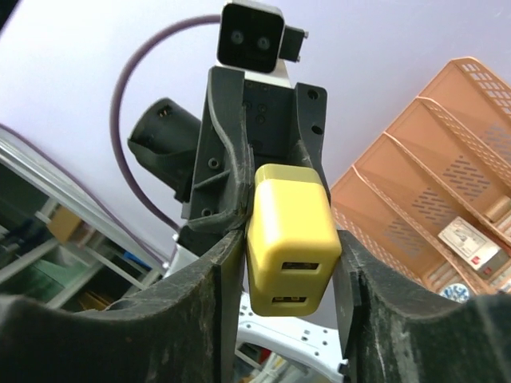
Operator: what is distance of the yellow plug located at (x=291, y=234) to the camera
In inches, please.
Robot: In this image, the depth of the yellow plug located at (x=291, y=234) is roughly 4.5 in.
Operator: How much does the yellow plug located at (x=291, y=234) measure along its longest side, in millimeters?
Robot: Judging from the image, the yellow plug located at (x=291, y=234) is about 58 mm long.
